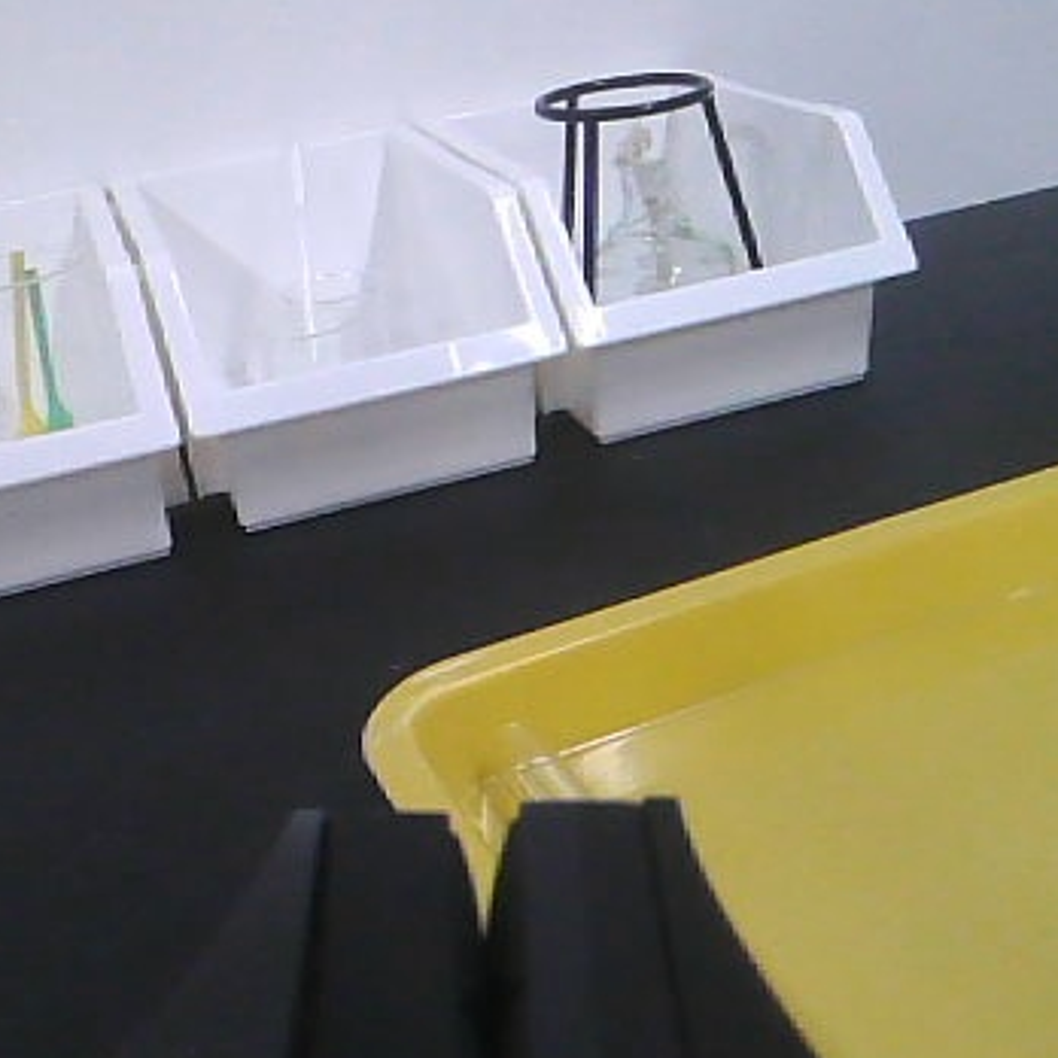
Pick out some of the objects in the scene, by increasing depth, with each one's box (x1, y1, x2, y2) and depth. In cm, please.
1. white plastic bin: [423, 79, 915, 441], 67.7 cm
2. clear glass flask: [596, 122, 742, 304], 71.2 cm
3. black metal ring stand: [535, 70, 763, 301], 71.7 cm
4. white plastic bin: [112, 131, 565, 529], 78.4 cm

